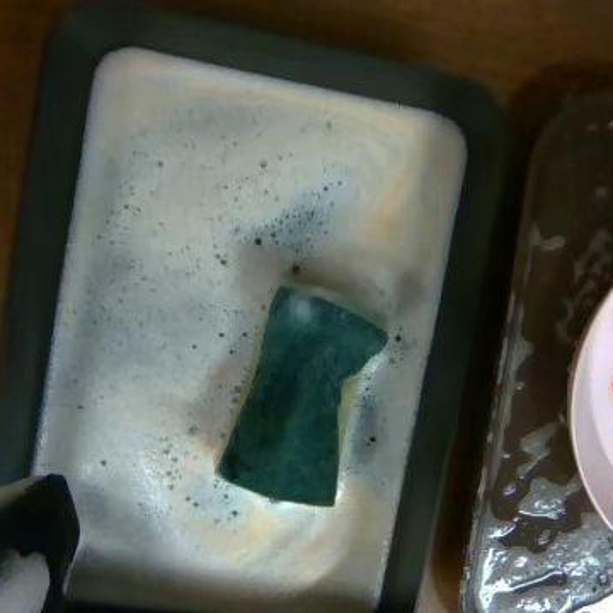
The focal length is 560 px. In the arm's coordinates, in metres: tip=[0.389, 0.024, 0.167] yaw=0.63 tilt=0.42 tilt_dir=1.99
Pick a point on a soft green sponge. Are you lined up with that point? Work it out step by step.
Soft green sponge: pixel (320, 341)
Where the gripper would land: (317, 373)
Error right in the image ~ 0.001 m
Error up in the image ~ 0.014 m
Image right, in the arm's axes = (cos(yaw), sin(yaw)) = (cos(0.63), sin(0.63)) = (0.808, 0.589)
Image up, in the arm's axes = (-sin(yaw), cos(yaw)) = (-0.589, 0.808)
Move = error right * image right + error up * image up = 0.001 * (0.808, 0.589) + 0.014 * (-0.589, 0.808) = (-0.007, 0.012) m
Goal = tip + move = (0.389, 0.024) + (-0.007, 0.012) = (0.382, 0.036) m
Distance to move = sqrt((-0.007)**2 + 0.012**2) = 0.014 m
Lined up (within 0.02 m)? 0.014 < 0.02, so yes
